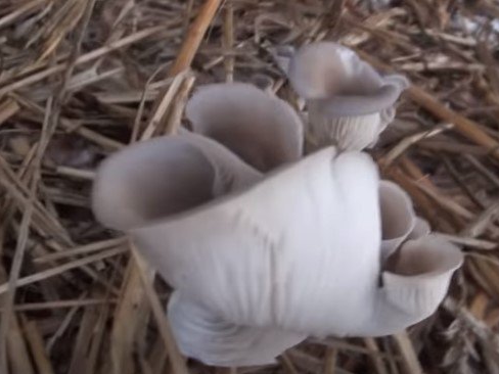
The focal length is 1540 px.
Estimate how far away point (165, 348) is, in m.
0.572
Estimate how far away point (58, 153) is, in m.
0.655
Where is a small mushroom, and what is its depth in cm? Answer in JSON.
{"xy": [344, 95], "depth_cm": 53.1}
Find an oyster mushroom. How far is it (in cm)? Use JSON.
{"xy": [267, 237], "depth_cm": 48.1}
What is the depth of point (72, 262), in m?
0.603
